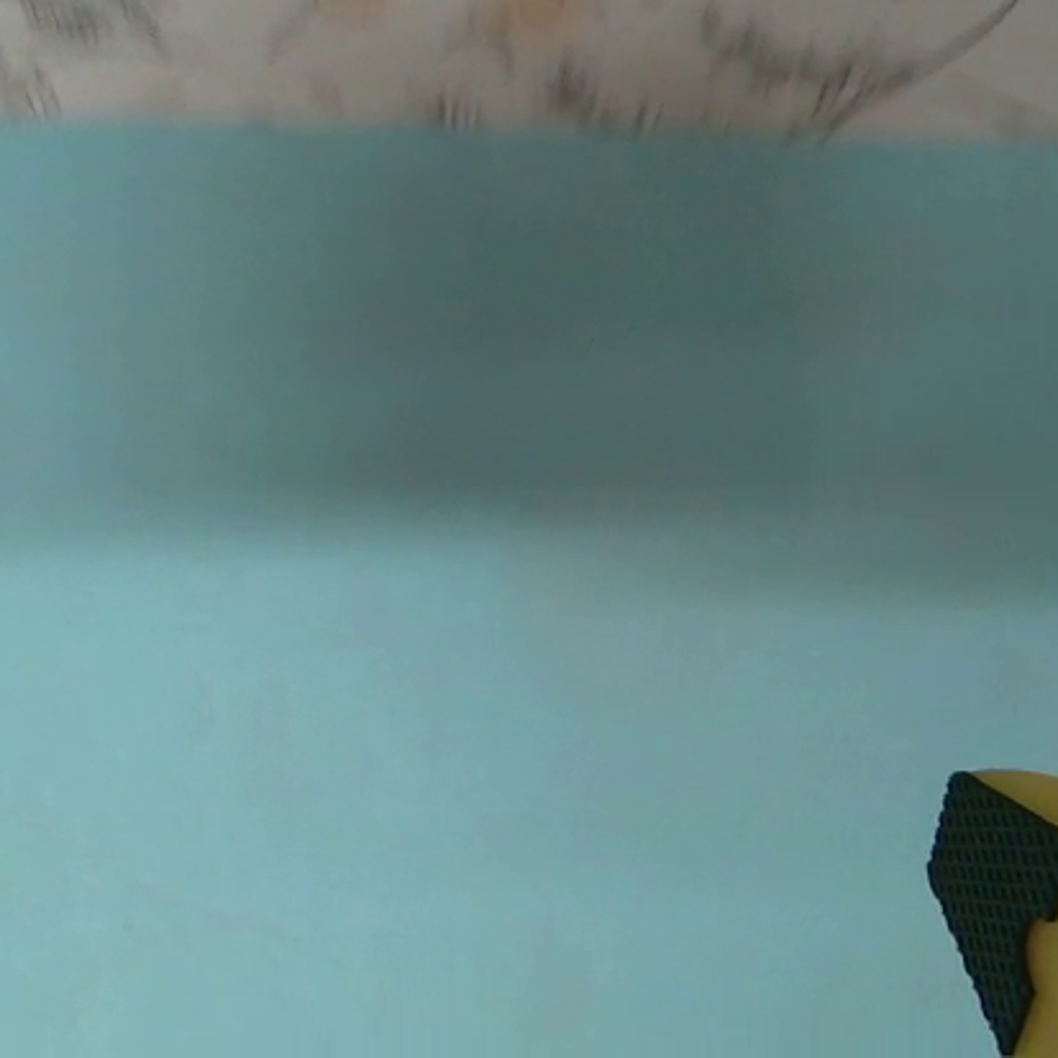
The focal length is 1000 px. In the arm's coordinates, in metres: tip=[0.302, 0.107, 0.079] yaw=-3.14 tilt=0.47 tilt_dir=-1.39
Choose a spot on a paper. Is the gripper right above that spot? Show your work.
Paper: pixel (500, 559)
Where the gripper would land: (482, 674)
Offset right in the picture ≈ 0.003 m
Offset up in the picture ≈ 0.019 m
Picture right, in the arm's axes = (cos(yaw), sin(yaw)) = (cos(-3.14), sin(-3.14)) = (-1.000, -0.002)
Picture up, in the arm's axes = (-sin(yaw), cos(yaw)) = (0.002, -1.000)
Move = offset right × picture right + offset up × picture up = 0.003 × (-1.000, -0.002) + 0.019 × (0.002, -1.000) = (-0.003, -0.019) m
Goal = tip + move = (0.302, 0.107) + (-0.003, -0.019) = (0.299, 0.088) m
Distance to move = √((-0.003)² + (-0.019)²) = 0.019 m
Lined up (within 0.02 m)? 0.019 < 0.02, so yes
